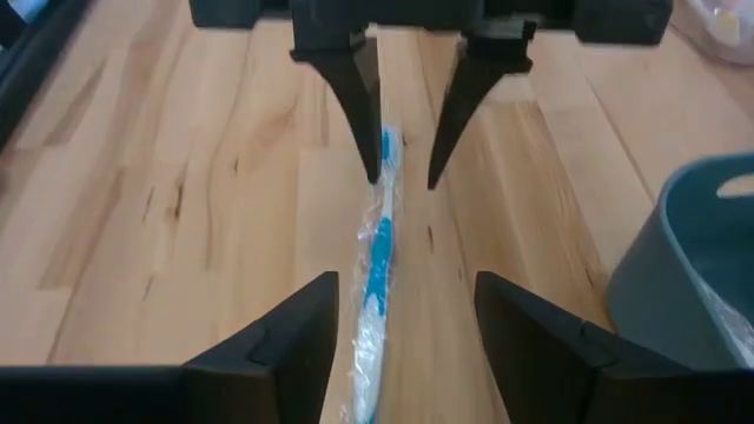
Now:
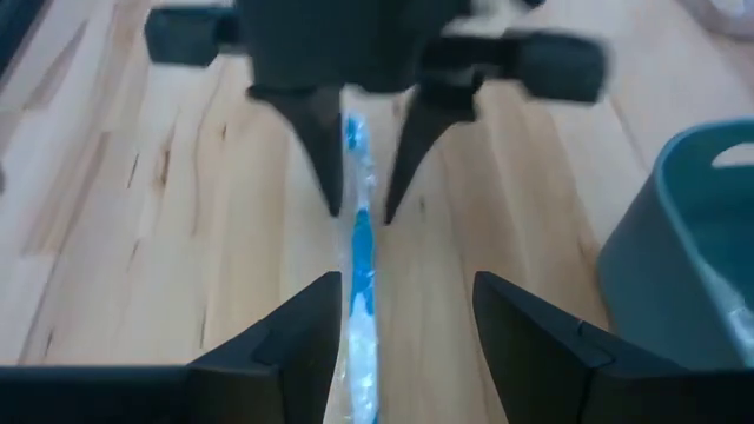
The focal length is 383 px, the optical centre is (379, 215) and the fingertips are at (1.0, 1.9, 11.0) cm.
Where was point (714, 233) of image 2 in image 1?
[717, 262]
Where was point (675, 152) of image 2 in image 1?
[680, 181]
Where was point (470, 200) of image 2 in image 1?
[477, 226]
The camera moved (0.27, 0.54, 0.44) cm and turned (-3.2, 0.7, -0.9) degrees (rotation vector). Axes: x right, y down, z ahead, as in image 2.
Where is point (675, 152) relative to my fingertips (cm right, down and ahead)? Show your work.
In image 1: (680, 181)
Lens distortion: small, but the point shifts too little to triangulate reliably
Estimated depth ≈ 14.9 cm
Right of the camera ≈ 11.7 cm
Down from the camera ≈ -2.5 cm
Offset = (right, down, depth) - fingertips = (11.7, -2.5, 14.9) - (1.0, 1.9, 11.0) = (10.7, -4.4, 3.9) cm
If I closed now, would that point be between the fingertips? no
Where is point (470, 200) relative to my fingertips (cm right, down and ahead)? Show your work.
In image 1: (477, 226)
Lens distortion: small
Corrected for the turn = (477, 226) rotated by (3.2, -0.7, 0.9) degrees = (472, 206)
Shift in y = 206 - 200 = 6 px, too small to triangulate
Estimated depth ≈ 22.7 cm
Right of the camera = (x - centre x) * depth / focal length = (470 - 379) * 22.7 / 383 = 5.4 cm
Down from the camera = (y - centre y) * depth / focal length = (200 - 215) * 22.7 / 383 = -0.9 cm
Offset = (right, down, depth) - fingertips = (5.4, -0.9, 22.7) - (1.0, 1.9, 11.0) = (4.4, -2.8, 11.7) cm
If I closed now, would that point be between the fingertips? no
